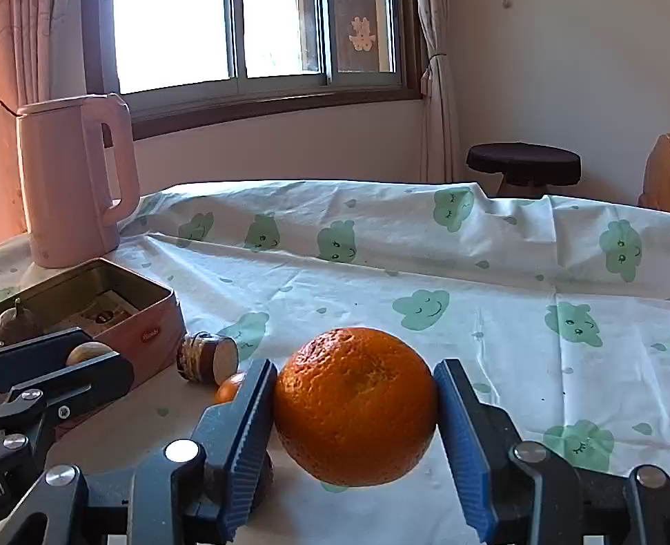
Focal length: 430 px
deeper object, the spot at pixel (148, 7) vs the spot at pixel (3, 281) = spot at pixel (148, 7)
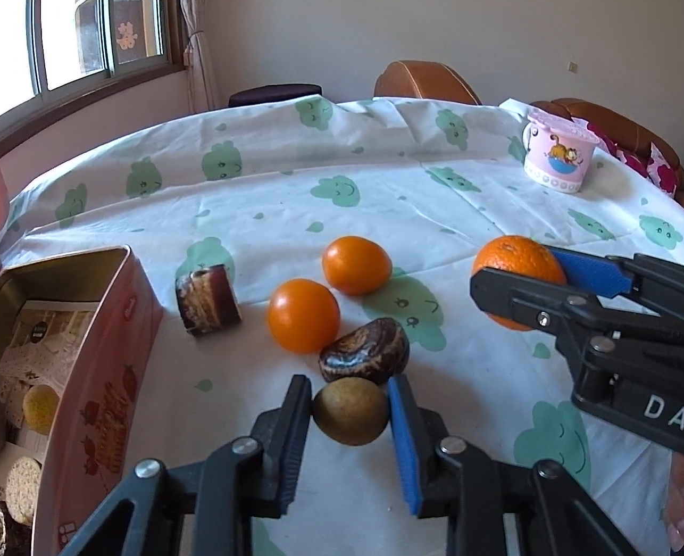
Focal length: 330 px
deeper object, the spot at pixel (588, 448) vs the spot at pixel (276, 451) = spot at pixel (588, 448)
